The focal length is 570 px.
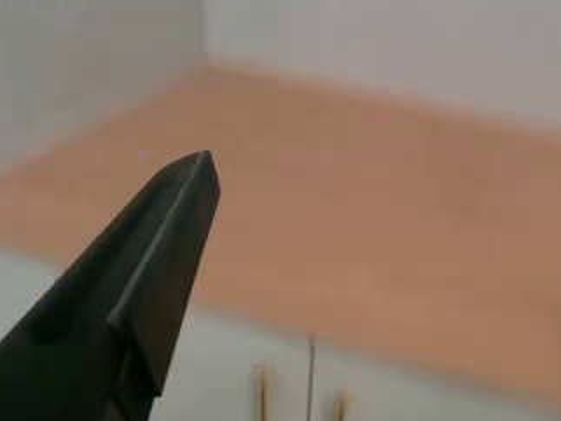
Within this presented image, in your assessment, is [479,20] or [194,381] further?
[479,20]

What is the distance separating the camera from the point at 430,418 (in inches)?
19.67

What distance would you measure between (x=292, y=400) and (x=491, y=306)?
234mm

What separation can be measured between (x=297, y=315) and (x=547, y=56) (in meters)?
0.61

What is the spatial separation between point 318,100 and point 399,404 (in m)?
0.41

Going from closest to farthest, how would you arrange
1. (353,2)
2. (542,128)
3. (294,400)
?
(294,400), (542,128), (353,2)

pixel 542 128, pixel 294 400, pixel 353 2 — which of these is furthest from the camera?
pixel 353 2

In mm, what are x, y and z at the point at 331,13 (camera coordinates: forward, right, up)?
(903, 83, 320)

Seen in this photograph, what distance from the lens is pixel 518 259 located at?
478 millimetres

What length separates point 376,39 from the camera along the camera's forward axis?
895 mm

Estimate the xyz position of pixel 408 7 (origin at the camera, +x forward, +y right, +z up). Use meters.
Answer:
(0.846, 0.197, 0.315)

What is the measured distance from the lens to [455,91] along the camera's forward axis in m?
0.84

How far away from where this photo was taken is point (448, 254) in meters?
0.48

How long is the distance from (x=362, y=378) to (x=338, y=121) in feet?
1.08

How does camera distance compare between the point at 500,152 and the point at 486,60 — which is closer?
the point at 500,152

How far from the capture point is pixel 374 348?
0.42 meters

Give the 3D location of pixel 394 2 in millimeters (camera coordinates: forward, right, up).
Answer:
(851, 176, 324)

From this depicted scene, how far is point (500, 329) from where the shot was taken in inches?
16.24

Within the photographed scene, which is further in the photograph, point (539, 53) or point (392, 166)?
point (539, 53)

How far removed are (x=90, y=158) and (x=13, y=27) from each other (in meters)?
0.17

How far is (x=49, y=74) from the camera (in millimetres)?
733

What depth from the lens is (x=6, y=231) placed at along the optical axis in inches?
22.81

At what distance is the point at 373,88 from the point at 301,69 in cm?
16.5
